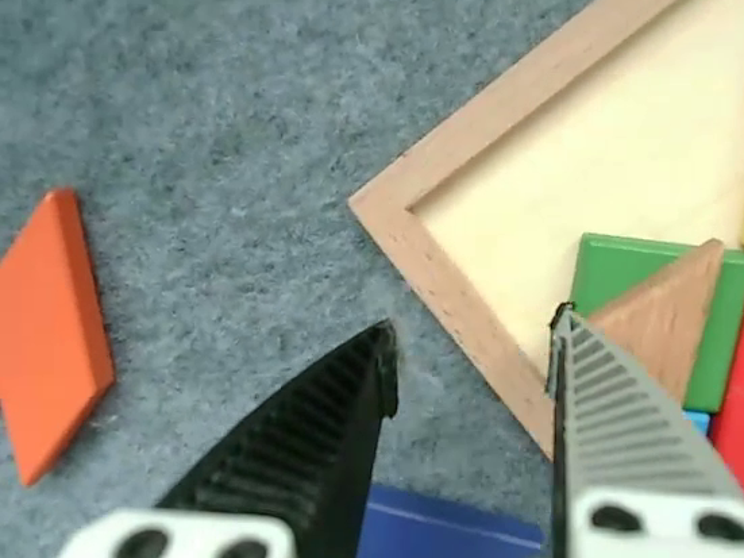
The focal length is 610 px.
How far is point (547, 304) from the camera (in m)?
0.14
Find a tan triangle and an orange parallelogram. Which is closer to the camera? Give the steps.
Tan triangle: pixel (662, 308), depth ≈ 12.0 cm
Orange parallelogram: pixel (53, 330), depth ≈ 14.3 cm
Compare the depths: 12.0 < 14.3
Closer: tan triangle
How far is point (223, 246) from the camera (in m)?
0.15
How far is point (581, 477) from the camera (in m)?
0.08
